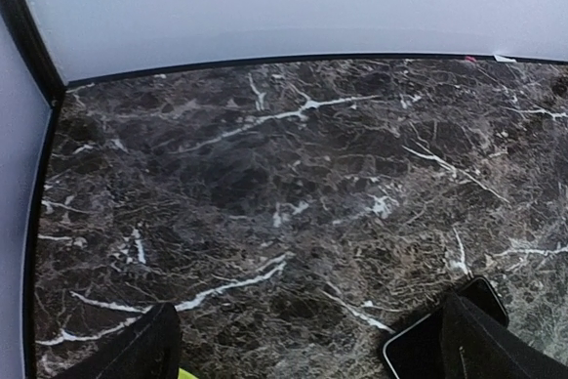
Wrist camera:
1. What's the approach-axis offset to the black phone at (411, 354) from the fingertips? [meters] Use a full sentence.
Only counting the approach direction, the black phone at (411, 354) is forward of the fingertip plane by 0.101 m.
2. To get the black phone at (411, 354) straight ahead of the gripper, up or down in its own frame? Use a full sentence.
In the gripper's own frame, pointing straight at the black phone at (411, 354) requires the gripper to move down.
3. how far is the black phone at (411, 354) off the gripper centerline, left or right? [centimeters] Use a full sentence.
Seen from the wrist camera, the black phone at (411, 354) is offset from the fingertips by 9.9 cm right.
